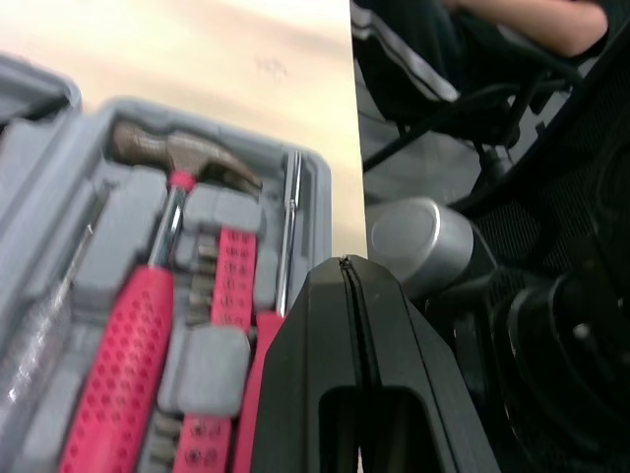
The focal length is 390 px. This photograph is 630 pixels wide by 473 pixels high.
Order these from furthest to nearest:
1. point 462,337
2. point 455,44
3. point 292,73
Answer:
1. point 455,44
2. point 292,73
3. point 462,337

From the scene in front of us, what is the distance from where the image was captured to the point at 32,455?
11.3cm

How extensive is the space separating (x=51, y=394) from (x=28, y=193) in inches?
3.17

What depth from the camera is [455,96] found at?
76.2cm

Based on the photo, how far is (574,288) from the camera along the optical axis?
0.195 metres

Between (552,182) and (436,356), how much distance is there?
1.862 feet

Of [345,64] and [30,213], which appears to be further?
[345,64]

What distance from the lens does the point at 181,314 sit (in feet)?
0.500

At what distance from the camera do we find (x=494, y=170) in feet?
1.681

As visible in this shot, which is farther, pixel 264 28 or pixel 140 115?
pixel 264 28

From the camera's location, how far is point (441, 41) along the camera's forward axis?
709 mm

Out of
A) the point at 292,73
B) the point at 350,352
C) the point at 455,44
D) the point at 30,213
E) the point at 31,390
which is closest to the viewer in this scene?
the point at 350,352

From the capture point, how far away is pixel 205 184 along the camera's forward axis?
0.193 metres

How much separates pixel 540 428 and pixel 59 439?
21.5 centimetres

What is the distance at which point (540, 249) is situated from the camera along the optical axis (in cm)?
58.2

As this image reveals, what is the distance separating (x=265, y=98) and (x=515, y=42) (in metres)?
0.640

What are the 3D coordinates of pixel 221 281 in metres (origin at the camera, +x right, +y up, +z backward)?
(-0.037, -0.017, -0.159)

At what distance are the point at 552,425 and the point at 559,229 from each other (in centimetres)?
44.0

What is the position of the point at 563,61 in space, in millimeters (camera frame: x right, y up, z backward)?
(454, 323, -693)

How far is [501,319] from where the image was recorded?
0.747 ft

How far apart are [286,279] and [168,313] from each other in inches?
1.99

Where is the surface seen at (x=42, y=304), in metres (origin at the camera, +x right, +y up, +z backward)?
(-0.091, -0.021, -0.130)

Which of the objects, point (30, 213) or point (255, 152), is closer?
point (30, 213)
